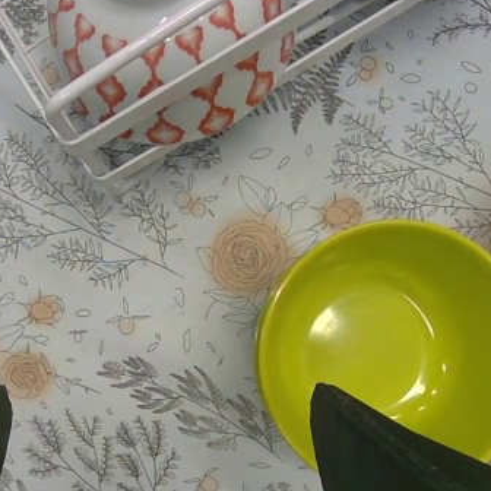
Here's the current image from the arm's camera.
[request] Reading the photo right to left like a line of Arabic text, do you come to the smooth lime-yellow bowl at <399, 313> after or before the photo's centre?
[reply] Before
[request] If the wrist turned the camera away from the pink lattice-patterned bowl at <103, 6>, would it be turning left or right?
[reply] Right
